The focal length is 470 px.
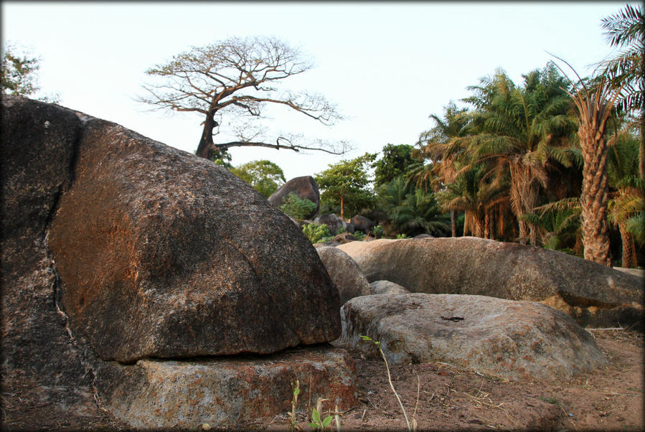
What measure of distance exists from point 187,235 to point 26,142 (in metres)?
1.26

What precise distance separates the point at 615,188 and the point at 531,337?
56.7ft

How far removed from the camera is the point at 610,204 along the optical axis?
51.6 ft

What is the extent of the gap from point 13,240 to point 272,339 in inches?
65.0

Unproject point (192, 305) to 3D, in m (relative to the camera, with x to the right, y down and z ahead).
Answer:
(-0.69, 0.47, 2.49)

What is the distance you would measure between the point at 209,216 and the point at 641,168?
1270cm

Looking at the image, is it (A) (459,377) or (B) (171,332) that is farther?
(A) (459,377)

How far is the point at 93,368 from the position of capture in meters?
2.48

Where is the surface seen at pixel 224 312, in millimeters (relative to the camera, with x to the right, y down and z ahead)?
(-531, 526, 2553)

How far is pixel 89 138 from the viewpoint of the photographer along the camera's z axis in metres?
3.18

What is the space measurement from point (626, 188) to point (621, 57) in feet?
25.1

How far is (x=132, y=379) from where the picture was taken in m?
2.38

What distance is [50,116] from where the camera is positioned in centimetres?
311

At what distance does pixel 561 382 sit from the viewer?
11.2 ft

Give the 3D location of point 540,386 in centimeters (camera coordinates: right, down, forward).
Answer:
(154, 120, 331)

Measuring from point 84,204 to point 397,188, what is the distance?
35.4 m

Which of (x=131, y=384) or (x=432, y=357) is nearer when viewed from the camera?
(x=131, y=384)

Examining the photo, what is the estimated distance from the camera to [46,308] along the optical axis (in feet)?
8.68

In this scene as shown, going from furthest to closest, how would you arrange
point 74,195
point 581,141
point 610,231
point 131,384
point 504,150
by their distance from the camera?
point 504,150
point 610,231
point 581,141
point 74,195
point 131,384

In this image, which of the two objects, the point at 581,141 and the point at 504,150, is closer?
the point at 581,141

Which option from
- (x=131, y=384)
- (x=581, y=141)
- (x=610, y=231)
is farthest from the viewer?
(x=610, y=231)

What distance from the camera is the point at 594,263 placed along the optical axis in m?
5.50

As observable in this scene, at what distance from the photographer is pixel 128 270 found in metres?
2.58
